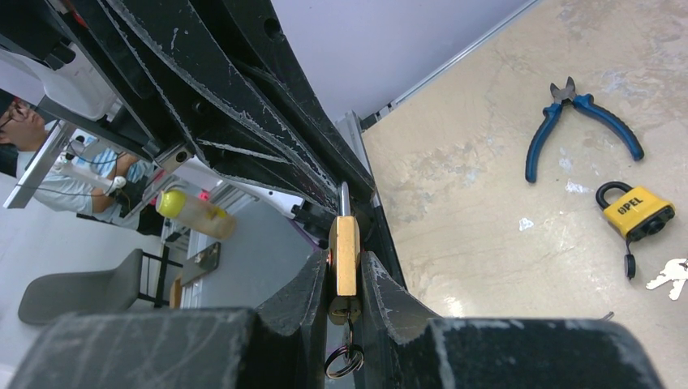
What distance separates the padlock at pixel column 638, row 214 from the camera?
The depth is 340 mm.
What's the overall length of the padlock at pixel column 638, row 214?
About 67 mm, I think.
